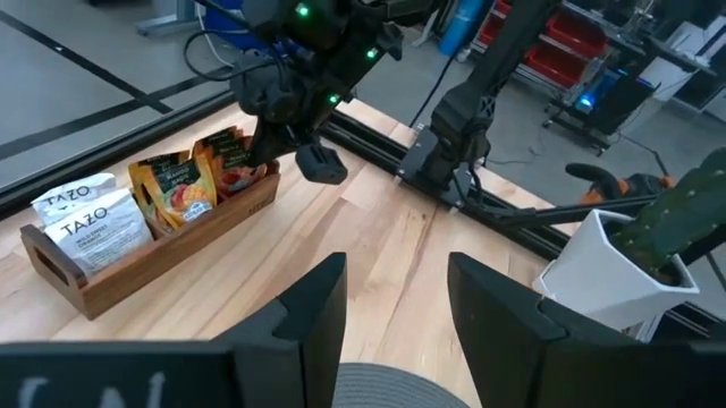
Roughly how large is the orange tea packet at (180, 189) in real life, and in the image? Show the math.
Actual size ≈ 5.7 cm
Edge pixels: (173, 167), (191, 220)
Apparent size = √((191 - 173)² + (220 - 167)²) = 56 px
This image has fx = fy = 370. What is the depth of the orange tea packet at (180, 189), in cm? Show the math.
Distance = focal length × actual size / apparent size = 370 × 5.7 / 56 = 37.7 cm
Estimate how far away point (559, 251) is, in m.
0.613
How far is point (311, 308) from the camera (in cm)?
7.1
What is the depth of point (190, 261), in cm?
39.4
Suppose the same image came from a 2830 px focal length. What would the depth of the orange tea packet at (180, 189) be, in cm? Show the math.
Distance = focal length × actual size / apparent size = 2830 × 5.7 / 56 = 288.1 cm
